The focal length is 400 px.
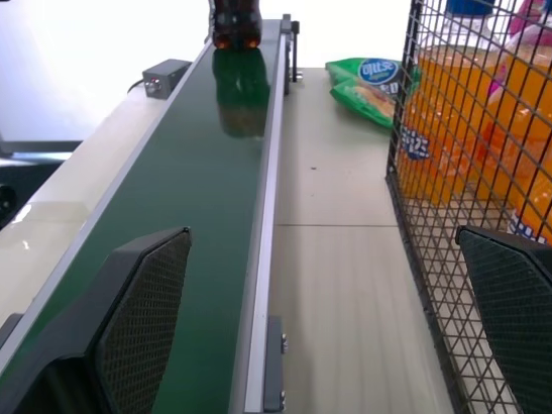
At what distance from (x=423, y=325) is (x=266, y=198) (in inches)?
4.68

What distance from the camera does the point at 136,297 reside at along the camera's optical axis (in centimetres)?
7.0

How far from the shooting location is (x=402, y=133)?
0.985 ft

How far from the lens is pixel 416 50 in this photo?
27.7cm

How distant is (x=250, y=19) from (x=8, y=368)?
400 mm

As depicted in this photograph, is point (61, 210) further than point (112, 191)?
Yes

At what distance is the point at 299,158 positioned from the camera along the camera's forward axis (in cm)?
39.1

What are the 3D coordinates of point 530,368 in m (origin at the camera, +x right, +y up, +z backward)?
(0.047, -0.030, -0.072)

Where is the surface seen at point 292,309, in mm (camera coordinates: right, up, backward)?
(10, -62, -241)

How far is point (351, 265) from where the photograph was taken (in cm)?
27.1

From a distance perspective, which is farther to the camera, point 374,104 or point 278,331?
point 374,104

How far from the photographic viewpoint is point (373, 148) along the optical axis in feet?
1.327

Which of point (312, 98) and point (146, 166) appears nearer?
point (146, 166)

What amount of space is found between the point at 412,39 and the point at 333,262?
167mm

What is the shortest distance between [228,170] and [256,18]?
0.899 feet

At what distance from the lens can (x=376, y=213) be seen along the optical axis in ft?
1.036

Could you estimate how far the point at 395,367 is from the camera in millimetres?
211

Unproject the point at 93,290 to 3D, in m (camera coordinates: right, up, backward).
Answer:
(-0.031, -0.014, -0.068)

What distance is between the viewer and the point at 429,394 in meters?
0.199

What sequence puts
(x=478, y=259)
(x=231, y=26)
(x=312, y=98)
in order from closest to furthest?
(x=478, y=259) → (x=231, y=26) → (x=312, y=98)

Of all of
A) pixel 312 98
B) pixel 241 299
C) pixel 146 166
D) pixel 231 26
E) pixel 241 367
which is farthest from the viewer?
pixel 312 98
